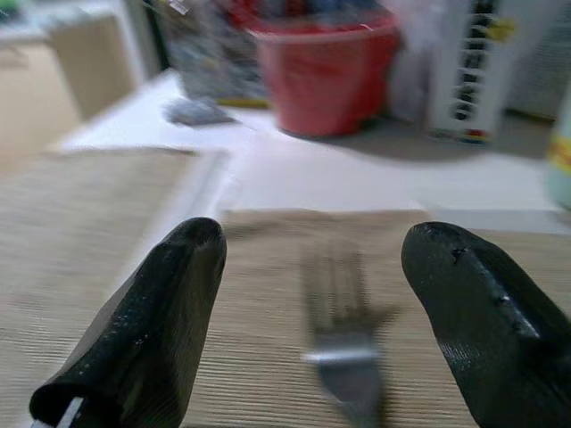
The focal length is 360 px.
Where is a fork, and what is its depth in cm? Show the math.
Position in the image: (343, 356)
Edge pixels: (312, 342), (373, 332)
Apparent size = sqrt((373 - 312)^2 + (342 - 332)^2) = 62 px
True size: about 2.5 cm
Depth = focal length * true size / apparent size = 360 * 2.5 / 62 = 14.5 cm
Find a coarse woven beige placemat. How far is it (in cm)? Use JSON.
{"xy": [254, 381], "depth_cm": 13.6}
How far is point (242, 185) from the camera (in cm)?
26.4
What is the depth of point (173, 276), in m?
0.07
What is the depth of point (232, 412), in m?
0.13
